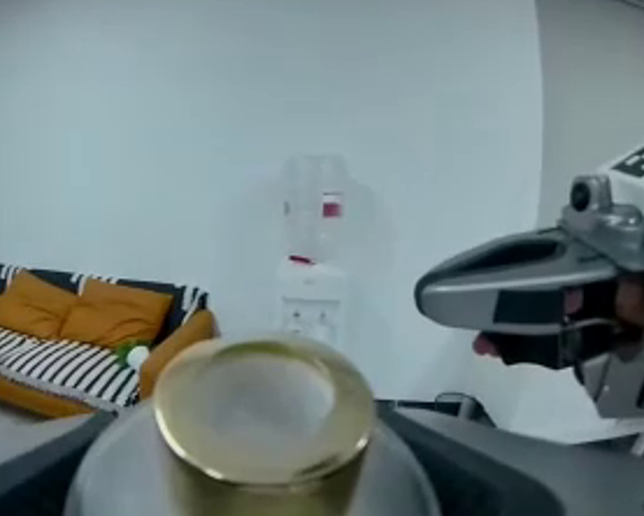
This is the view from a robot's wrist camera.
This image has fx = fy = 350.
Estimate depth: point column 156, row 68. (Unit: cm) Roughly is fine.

163 centimetres.

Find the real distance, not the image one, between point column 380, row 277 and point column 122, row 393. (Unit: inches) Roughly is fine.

53 inches.

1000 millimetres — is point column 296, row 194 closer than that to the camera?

No.

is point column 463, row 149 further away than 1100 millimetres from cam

Yes.

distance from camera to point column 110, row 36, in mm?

1580 millimetres.

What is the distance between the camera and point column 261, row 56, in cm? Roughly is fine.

163 centimetres.

